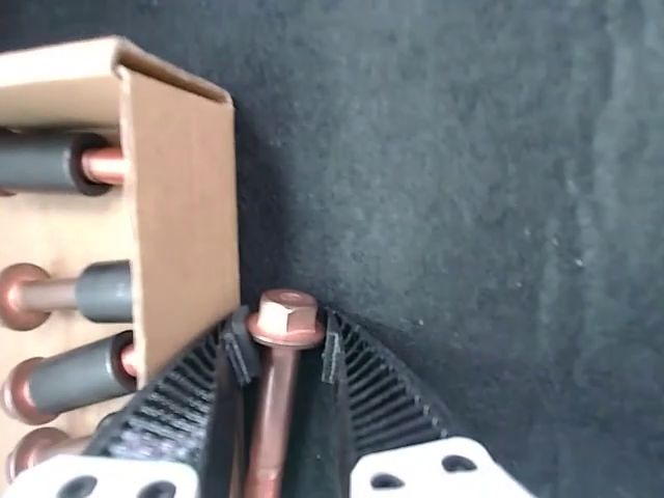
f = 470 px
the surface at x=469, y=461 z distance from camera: 7.8 cm
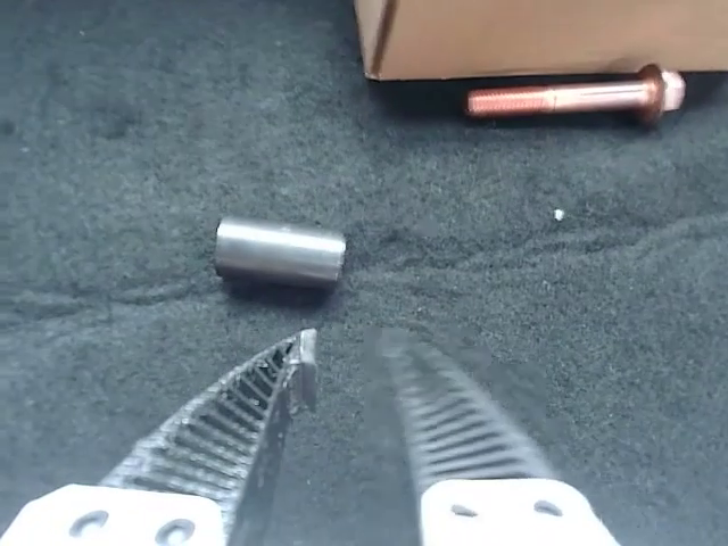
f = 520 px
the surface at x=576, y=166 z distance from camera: 17.5 cm
